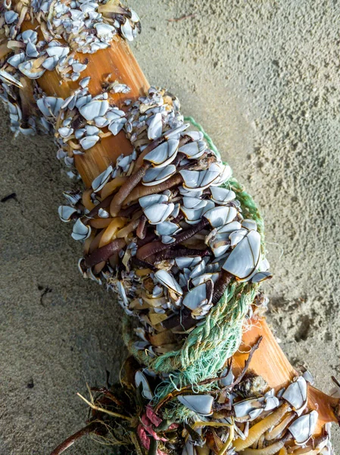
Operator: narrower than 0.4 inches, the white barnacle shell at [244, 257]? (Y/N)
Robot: N
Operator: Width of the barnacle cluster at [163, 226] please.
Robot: That'd be about 5.7 inches.
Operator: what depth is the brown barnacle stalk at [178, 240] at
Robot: That's 20.9 inches.
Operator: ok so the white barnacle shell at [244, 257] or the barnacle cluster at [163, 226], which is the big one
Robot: Going with the barnacle cluster.
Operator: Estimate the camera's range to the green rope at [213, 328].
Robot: That's 20.3 inches.
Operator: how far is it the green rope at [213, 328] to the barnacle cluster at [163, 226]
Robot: Approximately 3.5 inches.
